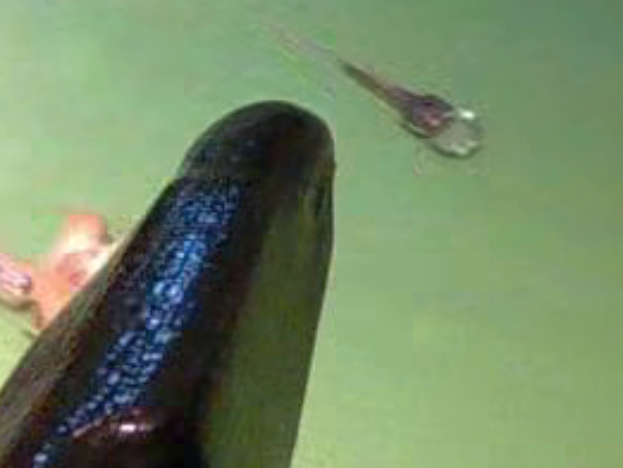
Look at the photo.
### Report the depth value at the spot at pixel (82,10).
About 395mm.

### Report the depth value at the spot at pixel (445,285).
About 351mm.

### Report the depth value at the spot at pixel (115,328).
About 69mm.

